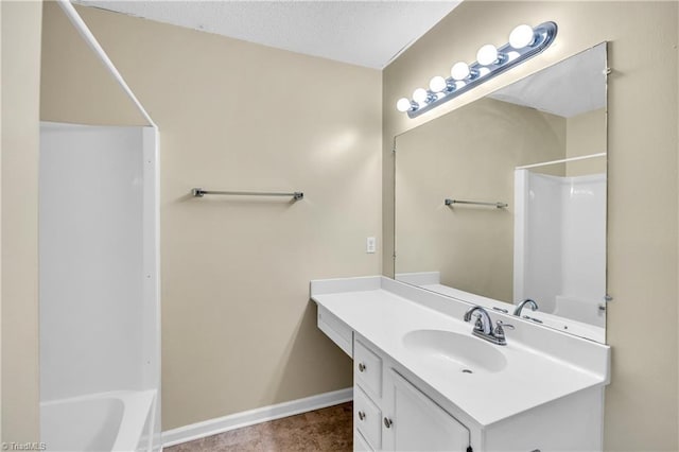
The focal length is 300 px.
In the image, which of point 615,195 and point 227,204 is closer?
point 615,195

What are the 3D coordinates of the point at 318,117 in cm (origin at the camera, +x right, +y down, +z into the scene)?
(-14, -71, 199)

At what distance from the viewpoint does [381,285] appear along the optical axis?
2168mm

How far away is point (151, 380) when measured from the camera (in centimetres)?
148

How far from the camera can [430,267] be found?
1.79 meters

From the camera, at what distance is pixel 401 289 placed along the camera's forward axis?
76.8 inches

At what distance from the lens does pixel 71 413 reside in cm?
136

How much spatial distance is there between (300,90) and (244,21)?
47 cm

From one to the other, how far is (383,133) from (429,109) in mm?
478

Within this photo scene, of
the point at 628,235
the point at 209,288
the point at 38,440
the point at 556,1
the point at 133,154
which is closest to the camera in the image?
the point at 38,440

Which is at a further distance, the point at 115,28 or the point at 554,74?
the point at 115,28

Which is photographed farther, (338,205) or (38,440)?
(338,205)

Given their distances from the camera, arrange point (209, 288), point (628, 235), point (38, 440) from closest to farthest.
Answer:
point (38, 440) < point (628, 235) < point (209, 288)

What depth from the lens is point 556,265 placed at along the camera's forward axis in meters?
1.16

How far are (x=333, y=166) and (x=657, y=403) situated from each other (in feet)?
5.77

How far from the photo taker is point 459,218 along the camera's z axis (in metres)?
1.61

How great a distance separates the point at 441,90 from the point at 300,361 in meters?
1.82

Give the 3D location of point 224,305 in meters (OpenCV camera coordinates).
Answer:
(-0.68, 0.47, 1.79)

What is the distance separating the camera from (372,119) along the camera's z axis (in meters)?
2.16

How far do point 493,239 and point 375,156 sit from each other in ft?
3.45

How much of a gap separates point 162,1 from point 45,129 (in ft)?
2.71

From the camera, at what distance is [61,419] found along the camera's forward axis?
135 cm

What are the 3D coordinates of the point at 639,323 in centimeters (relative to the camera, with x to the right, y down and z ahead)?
(89, 29, 91)
